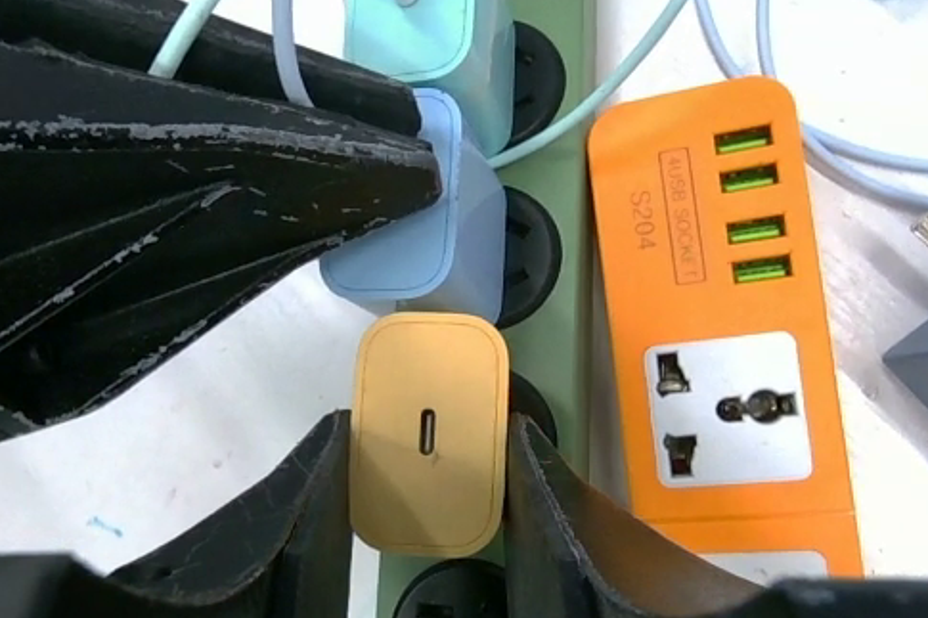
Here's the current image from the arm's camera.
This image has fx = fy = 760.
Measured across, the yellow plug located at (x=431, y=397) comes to 27 mm.
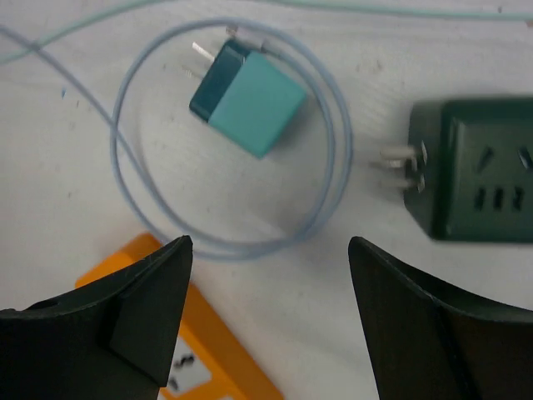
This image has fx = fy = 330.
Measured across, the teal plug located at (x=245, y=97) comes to 44 mm.
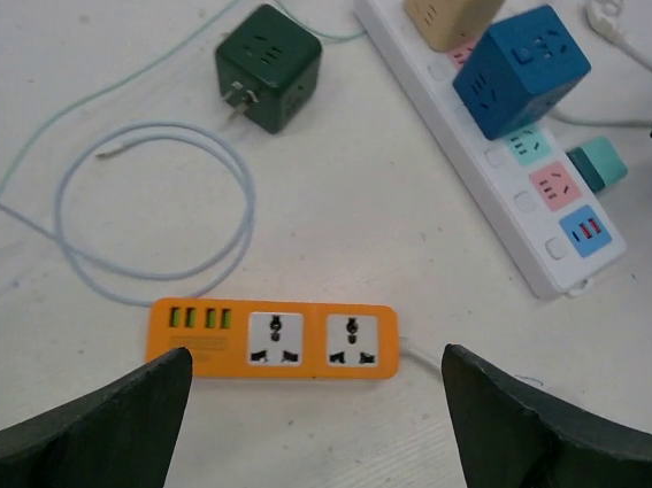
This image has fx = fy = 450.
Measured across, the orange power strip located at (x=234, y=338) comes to 47 mm.
